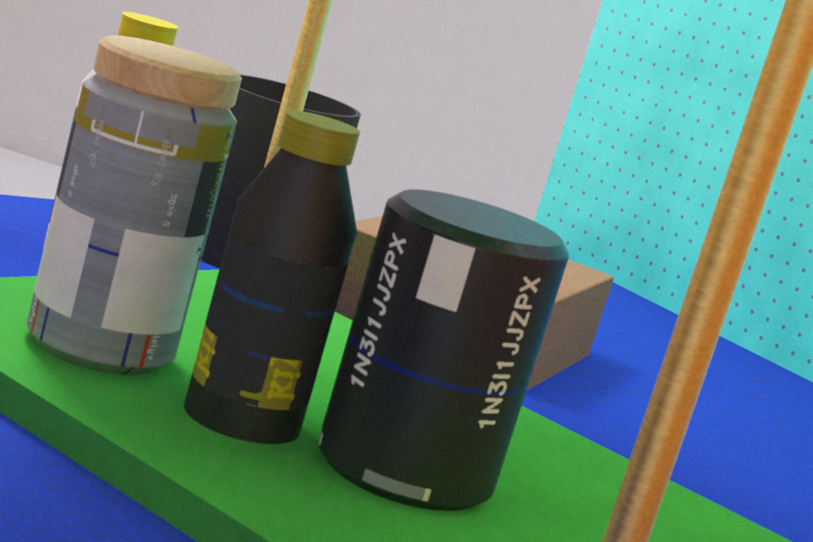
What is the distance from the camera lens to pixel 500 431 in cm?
58.9

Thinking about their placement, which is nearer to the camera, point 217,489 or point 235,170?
point 217,489

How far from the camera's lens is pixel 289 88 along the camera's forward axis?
0.83 meters

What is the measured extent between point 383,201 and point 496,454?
3.72 metres

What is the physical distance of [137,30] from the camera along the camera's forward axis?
801 millimetres

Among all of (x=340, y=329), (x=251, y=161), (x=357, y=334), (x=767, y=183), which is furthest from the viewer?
(x=251, y=161)

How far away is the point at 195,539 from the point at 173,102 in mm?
174

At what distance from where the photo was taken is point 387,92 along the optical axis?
424.2 centimetres

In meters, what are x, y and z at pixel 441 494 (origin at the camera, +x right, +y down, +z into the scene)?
(0.013, 0.085, 0.583)

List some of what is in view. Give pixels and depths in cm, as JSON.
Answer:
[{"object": "bottle", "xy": [278, 286], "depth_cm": 58.8}]

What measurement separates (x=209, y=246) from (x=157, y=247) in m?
0.28

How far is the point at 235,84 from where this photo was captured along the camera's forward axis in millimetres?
621

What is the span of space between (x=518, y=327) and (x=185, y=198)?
0.482 ft

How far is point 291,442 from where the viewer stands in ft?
2.02

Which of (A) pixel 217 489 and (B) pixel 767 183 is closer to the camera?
(B) pixel 767 183

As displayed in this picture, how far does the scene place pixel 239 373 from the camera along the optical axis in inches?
23.49

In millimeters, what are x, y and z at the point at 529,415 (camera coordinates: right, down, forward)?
(60, 70, 740)

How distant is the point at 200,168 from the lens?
2.020 feet
